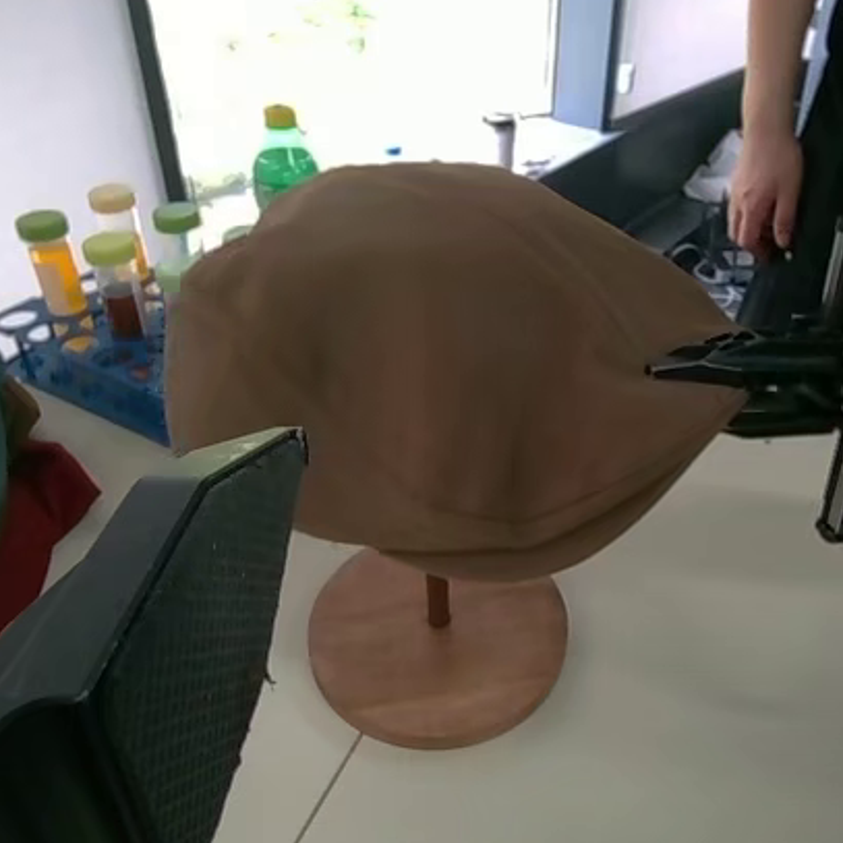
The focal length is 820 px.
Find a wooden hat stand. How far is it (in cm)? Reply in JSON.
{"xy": [431, 661], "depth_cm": 41.9}
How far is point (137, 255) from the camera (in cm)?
65.9
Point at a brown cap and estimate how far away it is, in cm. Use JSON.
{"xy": [454, 328], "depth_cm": 27.0}
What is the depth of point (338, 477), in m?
0.273
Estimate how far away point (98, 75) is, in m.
0.871
